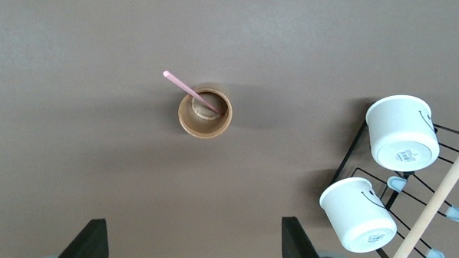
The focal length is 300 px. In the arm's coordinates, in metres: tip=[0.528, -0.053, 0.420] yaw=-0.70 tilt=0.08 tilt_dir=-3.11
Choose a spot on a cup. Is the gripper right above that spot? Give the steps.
Cup: pixel (403, 139)
Where the gripper would land: (219, 110)
Gap right in the image ≈ 0.264 m
Gap up in the image ≈ -0.021 m
Image right, in the arm's axes = (cos(yaw), sin(yaw)) = (cos(-0.70), sin(-0.70)) = (0.765, -0.644)
Image up, in the arm's axes = (-sin(yaw), cos(yaw)) = (0.644, 0.765)
Move = gap right × image right + gap up × image up = 0.264 × (0.765, -0.644) + (-0.021) × (0.644, 0.765) = (0.188, -0.186) m
Goal = tip + move = (0.528, -0.053) + (0.188, -0.186) = (0.716, -0.239) m
Length of the move = √(0.188² + (-0.186)²) = 0.264 m
Lined up (within 0.02 m)? 0.264 ≥ 0.02, so no
